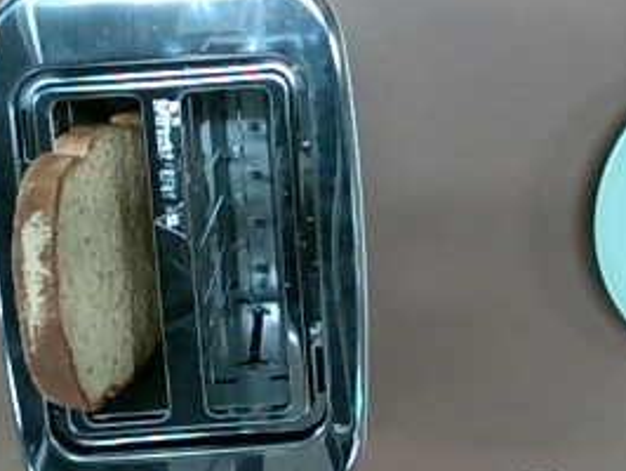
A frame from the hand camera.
What is the depth value of point (52, 107)?
roughly 36 cm

Tell me the distance from the viewpoint to point (248, 12).
roughly 35 cm

Relative to the camera, is point (196, 342) farther off than point (50, 330)?
yes

Point (311, 41) closer than 81 cm to the lens?
yes

